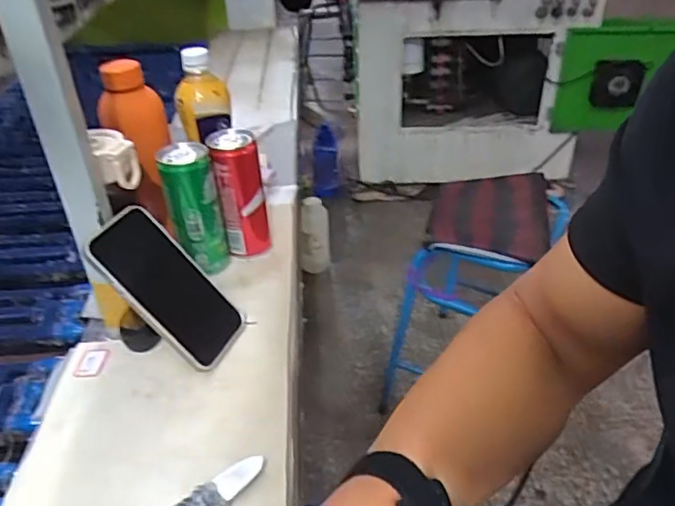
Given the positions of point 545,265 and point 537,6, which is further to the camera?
point 537,6

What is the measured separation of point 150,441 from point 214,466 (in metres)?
0.064

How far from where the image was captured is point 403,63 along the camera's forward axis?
1942mm

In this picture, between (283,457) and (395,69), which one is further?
(395,69)

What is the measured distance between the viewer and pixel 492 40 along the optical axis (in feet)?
6.310

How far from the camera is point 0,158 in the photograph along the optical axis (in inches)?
43.93

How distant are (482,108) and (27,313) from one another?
179.8cm

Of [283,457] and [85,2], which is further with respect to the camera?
[85,2]

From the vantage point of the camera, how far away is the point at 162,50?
162.0 centimetres

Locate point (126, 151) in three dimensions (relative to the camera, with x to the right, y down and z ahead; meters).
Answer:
(-0.201, -0.097, 0.553)

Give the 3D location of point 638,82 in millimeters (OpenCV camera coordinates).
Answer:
(974, -553, 1880)

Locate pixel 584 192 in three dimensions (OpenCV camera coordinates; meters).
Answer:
(0.873, -0.214, 2.053)

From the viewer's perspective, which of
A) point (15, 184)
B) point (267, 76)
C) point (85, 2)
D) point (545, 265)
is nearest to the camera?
point (545, 265)

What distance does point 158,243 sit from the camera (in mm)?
559

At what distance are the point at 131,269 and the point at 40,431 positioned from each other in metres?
0.159

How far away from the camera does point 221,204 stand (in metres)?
0.644

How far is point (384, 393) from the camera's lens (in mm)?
1387

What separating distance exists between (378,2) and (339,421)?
126.3 cm

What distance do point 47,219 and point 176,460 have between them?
60.1cm

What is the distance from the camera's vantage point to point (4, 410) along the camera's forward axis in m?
0.607

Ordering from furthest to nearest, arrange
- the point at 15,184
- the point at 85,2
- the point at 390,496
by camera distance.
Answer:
1. the point at 85,2
2. the point at 15,184
3. the point at 390,496

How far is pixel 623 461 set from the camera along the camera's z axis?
122.2 centimetres

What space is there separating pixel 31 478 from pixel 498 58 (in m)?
1.937
